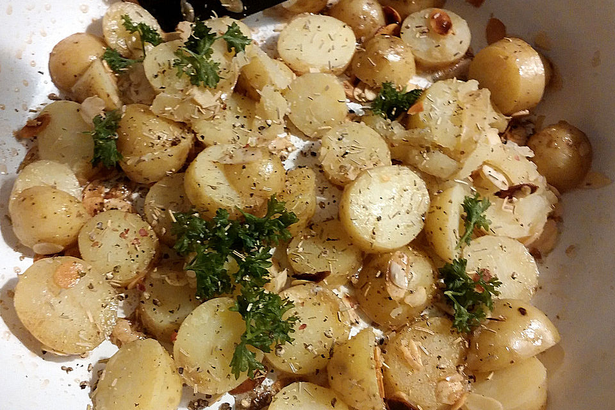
**Question:** Is the sliced potato round at 66,305 nearer the camera than the whole small potato at 562,154 is?
**Answer:** Yep

**Question:** From the camera, how far is the curly parsley leaf at 468,293? Use inches.
**Answer:** 13.9 in

**Question:** Could you estimate how far the parsley sprig at 247,275 is from the camera? Use inches.
**Answer:** 13.3 in

**Question:** Judging from the image, how far is the curly parsley leaf at 468,293 from the parsley sprig at 247,275? Use inches.
**Answer:** 3.9 in

**Question:** Estimate the distance that separates the spot at 501,206 and the spot at 437,214. Use inches.
**Answer:** 1.4 in

**Question:** Where along the depth axis is the spot at 501,206, counting from the camera? Use inches.
**Answer:** 14.8 in

**Question:** how far is the whole small potato at 562,154 from the sliced potato round at 66,305 in real life
Use inches.
**Answer:** 9.6 in

